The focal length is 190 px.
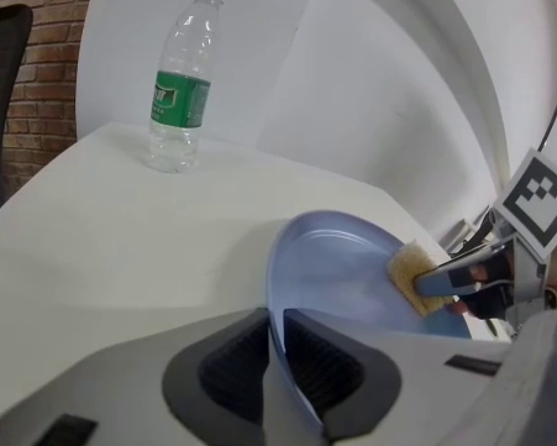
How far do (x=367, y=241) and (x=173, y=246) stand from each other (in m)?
0.24

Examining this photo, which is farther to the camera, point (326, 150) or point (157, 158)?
point (326, 150)

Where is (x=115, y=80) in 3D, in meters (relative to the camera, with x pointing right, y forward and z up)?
(-0.307, 0.223, 0.274)

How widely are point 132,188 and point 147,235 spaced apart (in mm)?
77

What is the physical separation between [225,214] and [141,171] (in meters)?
0.13

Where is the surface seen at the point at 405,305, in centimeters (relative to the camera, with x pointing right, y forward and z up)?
(15.9, 19.8, -10.3)

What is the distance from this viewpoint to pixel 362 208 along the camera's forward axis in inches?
15.56

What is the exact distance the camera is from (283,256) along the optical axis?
0.17 meters

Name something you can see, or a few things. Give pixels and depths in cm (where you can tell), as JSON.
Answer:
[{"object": "clear water bottle", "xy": [178, 79]}, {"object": "plate", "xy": [342, 276], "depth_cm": 19.6}]

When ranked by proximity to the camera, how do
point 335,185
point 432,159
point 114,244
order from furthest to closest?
point 432,159
point 335,185
point 114,244

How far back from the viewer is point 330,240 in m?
0.23

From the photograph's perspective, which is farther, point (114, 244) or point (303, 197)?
point (303, 197)

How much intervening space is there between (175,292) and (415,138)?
108.9 cm

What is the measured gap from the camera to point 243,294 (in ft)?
0.46

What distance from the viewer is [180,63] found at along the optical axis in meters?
0.14

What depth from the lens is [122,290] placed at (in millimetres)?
99

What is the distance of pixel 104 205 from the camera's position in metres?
0.14

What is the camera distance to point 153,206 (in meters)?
0.17
